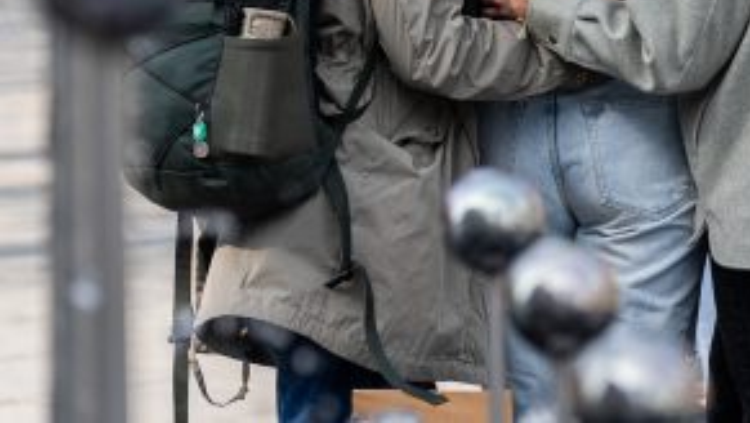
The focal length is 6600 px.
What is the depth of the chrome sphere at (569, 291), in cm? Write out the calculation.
Opposite edges: (562, 239), (562, 360)
True size ≈ 11.6 cm
Apparent size = 360 − 239 = 121 px
Distance = focal length × true size ÷ apparent size = 6600 × 11.6 ÷ 121 = 632.7 cm
